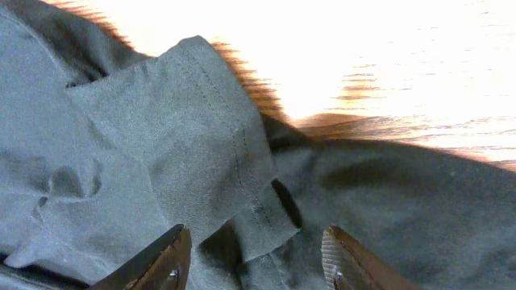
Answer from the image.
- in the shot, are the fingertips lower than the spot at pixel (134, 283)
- No
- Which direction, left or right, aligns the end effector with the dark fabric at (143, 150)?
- Left
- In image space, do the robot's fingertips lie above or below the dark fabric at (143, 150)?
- Below
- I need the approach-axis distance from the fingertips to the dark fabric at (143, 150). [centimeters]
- 7.0 centimeters
